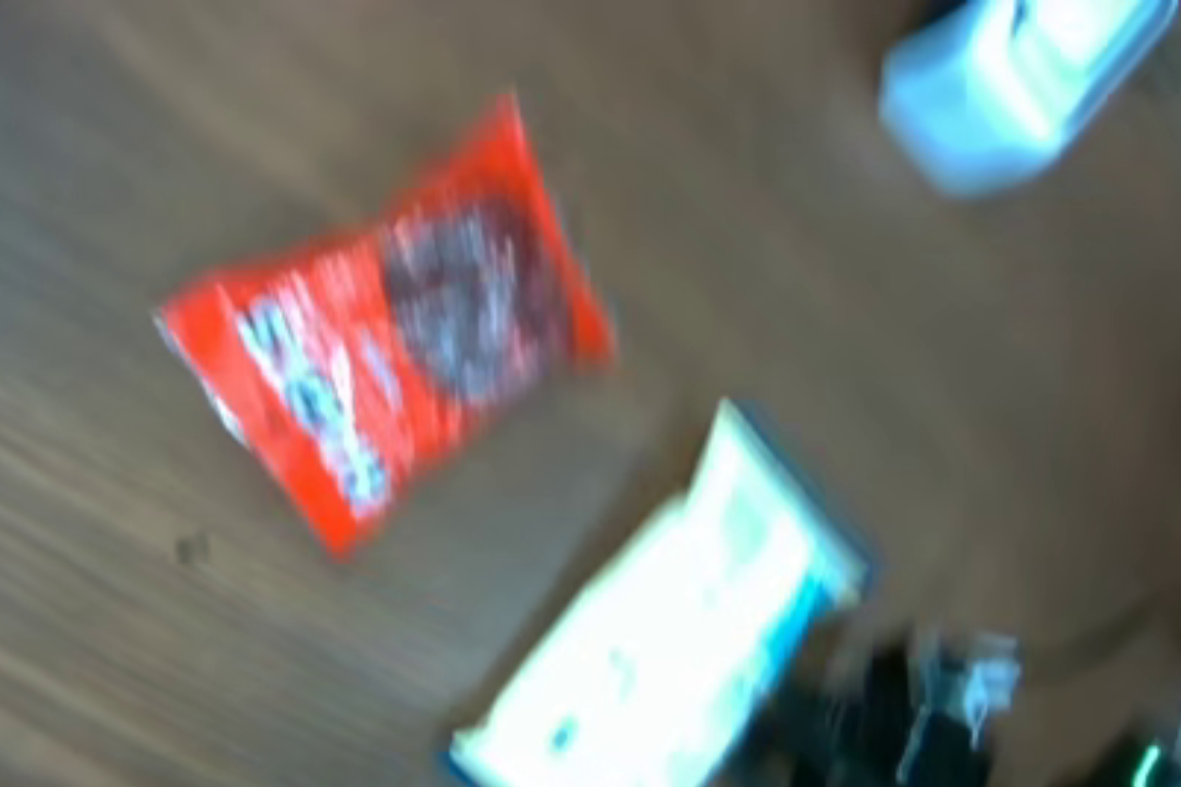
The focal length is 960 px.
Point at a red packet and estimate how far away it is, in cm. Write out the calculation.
Position in the image: (368, 342)
Edges: (241, 438), (556, 228)
Apparent size = √((556 - 241)² + (438 - 228)²) = 379 px
Actual size ≈ 15.4 cm
Distance from the camera = focal length × actual size / apparent size = 960 × 15.4 / 379 = 39.0 cm
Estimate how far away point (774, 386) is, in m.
0.500
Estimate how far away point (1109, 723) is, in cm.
68.8
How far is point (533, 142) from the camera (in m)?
0.419
